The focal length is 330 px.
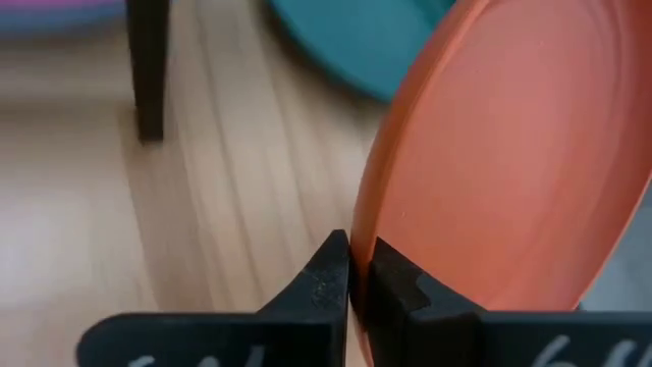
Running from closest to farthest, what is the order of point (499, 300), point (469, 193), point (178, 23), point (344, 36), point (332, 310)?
point (332, 310) < point (469, 193) < point (499, 300) < point (178, 23) < point (344, 36)

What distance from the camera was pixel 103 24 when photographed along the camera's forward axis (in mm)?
176

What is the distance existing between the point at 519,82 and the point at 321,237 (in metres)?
0.126

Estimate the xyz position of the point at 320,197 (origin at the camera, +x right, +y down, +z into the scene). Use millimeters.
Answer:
(-3, 7, 205)

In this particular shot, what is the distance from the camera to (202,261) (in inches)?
6.45

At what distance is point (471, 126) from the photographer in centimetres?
12.8

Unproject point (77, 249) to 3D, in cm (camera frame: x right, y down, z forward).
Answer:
(-10.8, 2.8, 14.3)

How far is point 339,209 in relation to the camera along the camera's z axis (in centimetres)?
20.8

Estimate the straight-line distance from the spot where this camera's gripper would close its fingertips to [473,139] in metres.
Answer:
0.064

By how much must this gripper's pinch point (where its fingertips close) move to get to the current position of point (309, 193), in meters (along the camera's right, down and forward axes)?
(-0.020, -0.014, 0.092)

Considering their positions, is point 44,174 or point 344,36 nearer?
point 44,174

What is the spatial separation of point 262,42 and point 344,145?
0.087 metres

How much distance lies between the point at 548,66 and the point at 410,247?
0.099 m

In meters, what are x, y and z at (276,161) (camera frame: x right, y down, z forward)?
(-0.029, -0.015, 0.198)

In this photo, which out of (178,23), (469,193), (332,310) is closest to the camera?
(332,310)

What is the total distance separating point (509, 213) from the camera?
153mm

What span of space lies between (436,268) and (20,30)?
0.703ft

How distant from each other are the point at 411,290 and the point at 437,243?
6.6 cm

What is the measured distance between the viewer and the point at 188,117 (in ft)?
0.598

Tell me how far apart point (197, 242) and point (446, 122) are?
12.8 cm

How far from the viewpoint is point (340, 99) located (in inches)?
9.26

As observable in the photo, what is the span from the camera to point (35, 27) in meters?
0.158

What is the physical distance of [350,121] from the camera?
9.17 inches

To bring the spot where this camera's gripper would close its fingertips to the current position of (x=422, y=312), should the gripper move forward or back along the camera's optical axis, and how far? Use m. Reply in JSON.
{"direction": "back", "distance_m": 0.051}

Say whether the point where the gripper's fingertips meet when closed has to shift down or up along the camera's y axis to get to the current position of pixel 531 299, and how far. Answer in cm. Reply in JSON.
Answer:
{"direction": "down", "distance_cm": 3.9}

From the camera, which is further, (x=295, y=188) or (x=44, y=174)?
(x=295, y=188)

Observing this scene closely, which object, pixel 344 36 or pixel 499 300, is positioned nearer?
pixel 499 300
